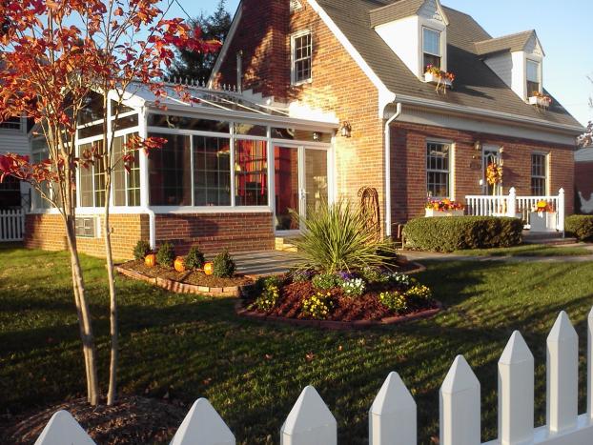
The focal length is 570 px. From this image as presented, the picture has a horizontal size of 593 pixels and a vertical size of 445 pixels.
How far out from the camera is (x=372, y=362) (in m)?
4.91

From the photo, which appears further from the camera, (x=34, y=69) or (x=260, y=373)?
(x=260, y=373)

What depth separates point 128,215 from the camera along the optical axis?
11594 mm

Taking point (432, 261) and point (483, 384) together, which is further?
point (432, 261)

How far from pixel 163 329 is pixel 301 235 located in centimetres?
285

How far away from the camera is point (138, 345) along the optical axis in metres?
5.46

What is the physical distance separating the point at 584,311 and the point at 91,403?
18.0 feet

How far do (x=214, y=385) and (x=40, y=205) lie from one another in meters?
12.9

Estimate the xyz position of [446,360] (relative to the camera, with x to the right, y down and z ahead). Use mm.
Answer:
(1289, 1187, 4914)

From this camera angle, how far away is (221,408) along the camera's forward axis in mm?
3971

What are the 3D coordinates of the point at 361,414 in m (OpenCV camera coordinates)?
(0.43, 1.28, 3.79)

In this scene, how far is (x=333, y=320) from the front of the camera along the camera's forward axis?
631 cm

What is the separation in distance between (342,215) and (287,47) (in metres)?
10.1

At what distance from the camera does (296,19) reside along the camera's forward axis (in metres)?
16.2

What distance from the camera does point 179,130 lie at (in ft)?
39.1

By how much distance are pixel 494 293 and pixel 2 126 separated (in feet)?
66.8

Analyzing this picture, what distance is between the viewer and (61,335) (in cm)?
579

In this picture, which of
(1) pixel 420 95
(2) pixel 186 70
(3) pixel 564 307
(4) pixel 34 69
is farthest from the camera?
(2) pixel 186 70

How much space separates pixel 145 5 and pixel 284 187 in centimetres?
1073

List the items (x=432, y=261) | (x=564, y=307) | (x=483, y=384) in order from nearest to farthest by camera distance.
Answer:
(x=483, y=384) → (x=564, y=307) → (x=432, y=261)

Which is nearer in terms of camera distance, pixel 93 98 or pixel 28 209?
pixel 93 98

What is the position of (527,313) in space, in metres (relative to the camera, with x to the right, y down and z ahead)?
(2.65, 1.05, 6.57)

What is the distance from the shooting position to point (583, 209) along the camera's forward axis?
24562 millimetres
